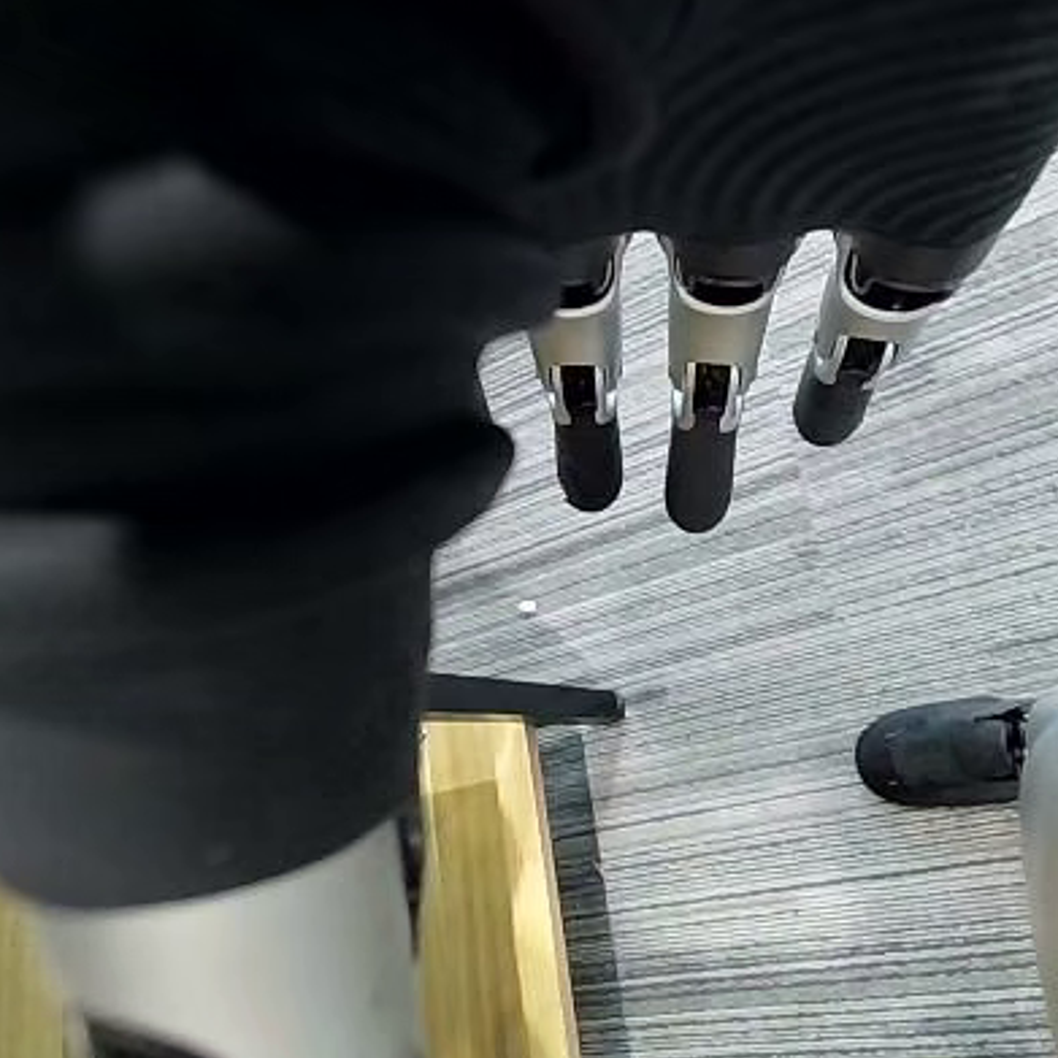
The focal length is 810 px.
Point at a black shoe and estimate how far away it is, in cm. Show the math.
Pixel: (934, 756)
Edges: (943, 704), (943, 805)
Size in the image = 805 - 704 = 101 px
True size ≈ 6.1 cm
Distance from the camera = focal length * true size / size in the image = 810 * 6.1 / 101 = 48.9 cm
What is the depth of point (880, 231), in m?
0.08
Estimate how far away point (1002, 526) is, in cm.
53.3
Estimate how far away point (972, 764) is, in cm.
49.0
